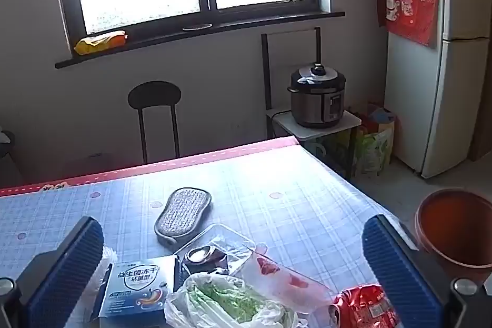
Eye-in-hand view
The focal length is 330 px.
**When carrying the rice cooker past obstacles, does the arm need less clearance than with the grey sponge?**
no

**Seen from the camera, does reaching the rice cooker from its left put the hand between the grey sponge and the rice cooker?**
yes

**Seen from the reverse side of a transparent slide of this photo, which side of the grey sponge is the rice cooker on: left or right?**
left

